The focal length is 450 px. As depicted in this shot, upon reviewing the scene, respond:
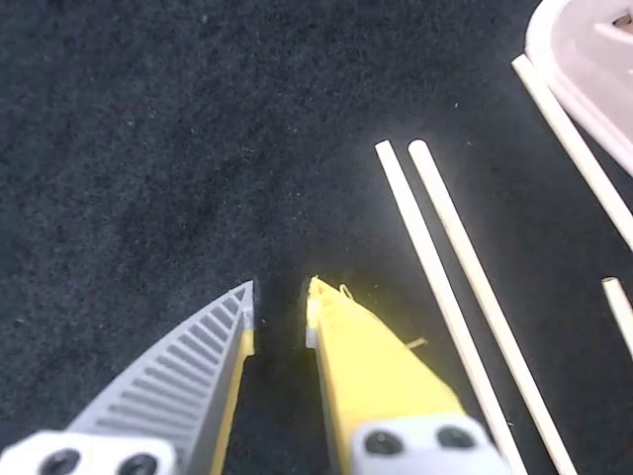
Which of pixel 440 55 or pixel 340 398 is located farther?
pixel 440 55

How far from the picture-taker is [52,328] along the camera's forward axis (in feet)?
0.43

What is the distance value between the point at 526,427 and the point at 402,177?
3.79 inches

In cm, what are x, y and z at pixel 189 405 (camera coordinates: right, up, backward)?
(-2.1, -3.2, -8.3)

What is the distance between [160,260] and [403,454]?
0.09 m

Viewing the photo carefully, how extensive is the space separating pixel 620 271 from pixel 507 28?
0.09 metres

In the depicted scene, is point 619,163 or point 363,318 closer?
point 363,318

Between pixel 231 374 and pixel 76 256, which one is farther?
pixel 76 256

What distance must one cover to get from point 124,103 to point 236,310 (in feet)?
0.23

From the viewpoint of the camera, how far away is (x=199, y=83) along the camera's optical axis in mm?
136

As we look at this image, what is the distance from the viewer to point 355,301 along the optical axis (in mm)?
145

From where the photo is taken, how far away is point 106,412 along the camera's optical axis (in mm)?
80

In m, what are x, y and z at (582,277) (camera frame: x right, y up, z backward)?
(0.096, -0.016, -0.157)

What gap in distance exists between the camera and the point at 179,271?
136 millimetres

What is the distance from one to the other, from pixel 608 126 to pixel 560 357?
0.262 feet

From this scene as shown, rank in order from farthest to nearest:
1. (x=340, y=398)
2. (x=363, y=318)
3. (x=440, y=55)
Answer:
(x=440, y=55) → (x=363, y=318) → (x=340, y=398)

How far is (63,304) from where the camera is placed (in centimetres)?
13.2

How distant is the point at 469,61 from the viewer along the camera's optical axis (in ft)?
0.49

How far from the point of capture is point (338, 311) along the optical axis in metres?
0.12

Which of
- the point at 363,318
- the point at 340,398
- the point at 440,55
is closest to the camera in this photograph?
the point at 340,398

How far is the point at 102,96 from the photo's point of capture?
0.433ft

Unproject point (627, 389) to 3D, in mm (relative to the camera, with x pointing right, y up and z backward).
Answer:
(116, -57, -161)
